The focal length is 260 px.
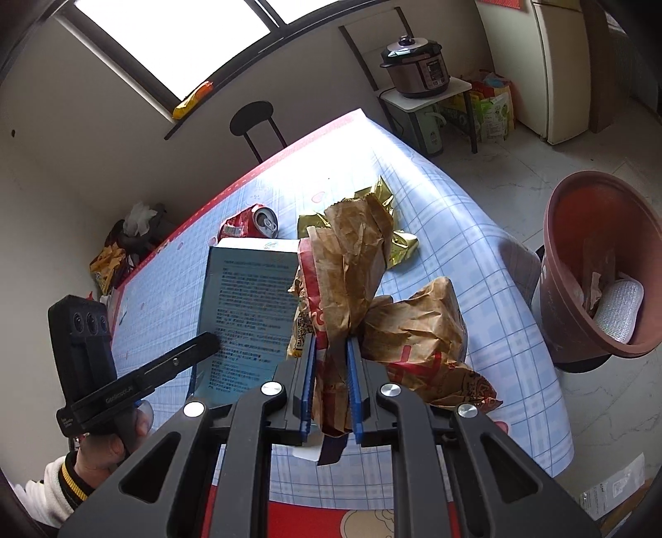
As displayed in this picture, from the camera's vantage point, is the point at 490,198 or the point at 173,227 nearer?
the point at 490,198

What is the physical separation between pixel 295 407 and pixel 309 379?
0.02 meters

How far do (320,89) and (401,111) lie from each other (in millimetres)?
431

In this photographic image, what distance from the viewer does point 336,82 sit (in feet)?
3.40

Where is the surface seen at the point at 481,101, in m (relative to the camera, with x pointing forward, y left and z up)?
(0.905, -0.783, 0.898)

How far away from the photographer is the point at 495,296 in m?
0.17

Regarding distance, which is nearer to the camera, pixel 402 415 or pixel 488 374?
pixel 402 415

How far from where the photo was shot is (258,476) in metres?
0.04

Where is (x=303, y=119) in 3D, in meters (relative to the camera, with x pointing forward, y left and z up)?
(1.173, 0.141, 0.833)

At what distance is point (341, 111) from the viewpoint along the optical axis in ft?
3.90

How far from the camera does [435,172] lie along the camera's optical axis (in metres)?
0.27

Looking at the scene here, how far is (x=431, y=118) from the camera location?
1060mm

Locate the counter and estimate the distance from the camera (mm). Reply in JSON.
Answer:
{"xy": [488, 248], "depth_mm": 180}

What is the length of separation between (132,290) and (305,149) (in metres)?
0.78

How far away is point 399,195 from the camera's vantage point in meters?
0.28

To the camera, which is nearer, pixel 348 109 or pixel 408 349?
pixel 408 349

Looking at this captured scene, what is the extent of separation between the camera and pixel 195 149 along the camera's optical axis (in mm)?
1111

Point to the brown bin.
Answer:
(596, 265)

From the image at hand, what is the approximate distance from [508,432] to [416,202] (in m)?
0.24
